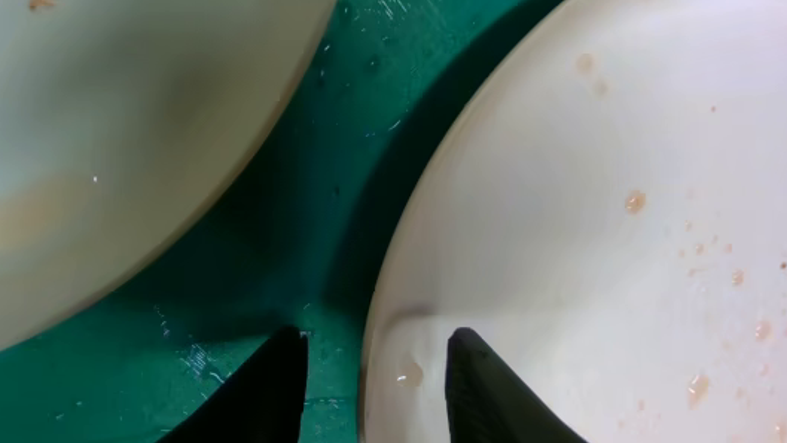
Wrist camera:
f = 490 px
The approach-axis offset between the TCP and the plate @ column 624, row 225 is 1.1 inches.
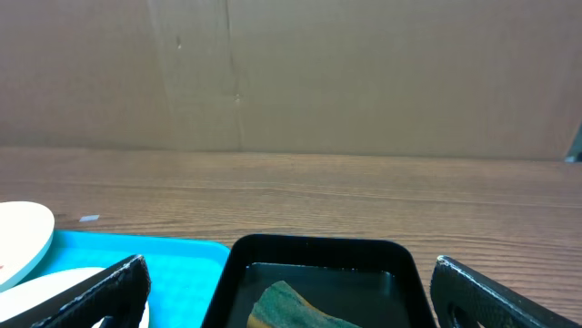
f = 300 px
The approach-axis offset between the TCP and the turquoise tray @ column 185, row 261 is 7.8 inches.
